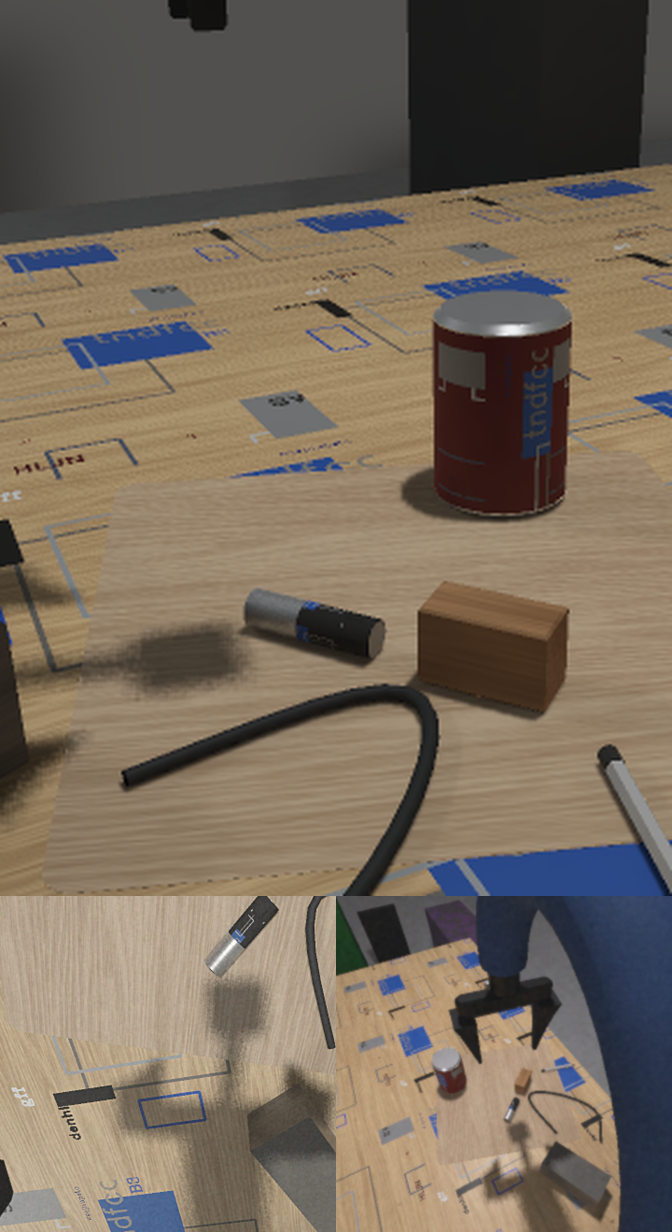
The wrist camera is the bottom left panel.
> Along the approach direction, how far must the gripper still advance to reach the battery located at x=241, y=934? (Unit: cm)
~25.1 centimetres
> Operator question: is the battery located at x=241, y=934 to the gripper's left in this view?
No
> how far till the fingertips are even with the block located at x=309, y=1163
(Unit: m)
~0.203 metres
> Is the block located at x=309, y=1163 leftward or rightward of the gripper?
Right
